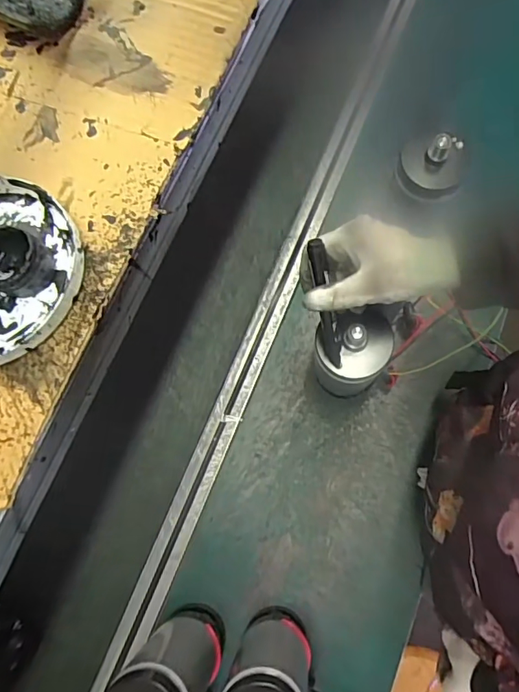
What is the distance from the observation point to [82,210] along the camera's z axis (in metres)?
0.33

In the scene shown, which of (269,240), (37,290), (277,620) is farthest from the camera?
(269,240)

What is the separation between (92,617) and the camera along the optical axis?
66.8 cm

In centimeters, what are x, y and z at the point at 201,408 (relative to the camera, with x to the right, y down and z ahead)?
(-7.8, 8.6, 70.3)

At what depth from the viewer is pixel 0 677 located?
0.63 metres

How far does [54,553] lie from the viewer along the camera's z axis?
0.68 metres

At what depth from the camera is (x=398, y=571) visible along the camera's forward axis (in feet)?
2.08

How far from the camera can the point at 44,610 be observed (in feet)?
2.16

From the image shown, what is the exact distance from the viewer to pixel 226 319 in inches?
28.77

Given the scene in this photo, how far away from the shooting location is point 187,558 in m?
0.65

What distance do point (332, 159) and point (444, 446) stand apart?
493mm

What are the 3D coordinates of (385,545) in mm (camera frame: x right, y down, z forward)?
(168, 260, 640)

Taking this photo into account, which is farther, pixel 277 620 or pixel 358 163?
pixel 358 163

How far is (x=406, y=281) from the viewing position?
1.268 ft

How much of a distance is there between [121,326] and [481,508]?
284 millimetres

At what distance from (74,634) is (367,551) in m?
0.38

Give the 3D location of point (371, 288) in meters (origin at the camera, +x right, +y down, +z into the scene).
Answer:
(0.092, -0.047, 0.387)

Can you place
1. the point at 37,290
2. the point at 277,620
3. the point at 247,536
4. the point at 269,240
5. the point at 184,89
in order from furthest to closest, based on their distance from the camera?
the point at 269,240 → the point at 247,536 → the point at 277,620 → the point at 184,89 → the point at 37,290

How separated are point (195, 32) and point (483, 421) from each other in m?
0.41

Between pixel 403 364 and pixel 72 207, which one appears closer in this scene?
pixel 72 207

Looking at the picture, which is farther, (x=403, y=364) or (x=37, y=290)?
(x=403, y=364)

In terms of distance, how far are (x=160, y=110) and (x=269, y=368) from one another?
0.42 metres

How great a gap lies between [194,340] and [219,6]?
0.45 m
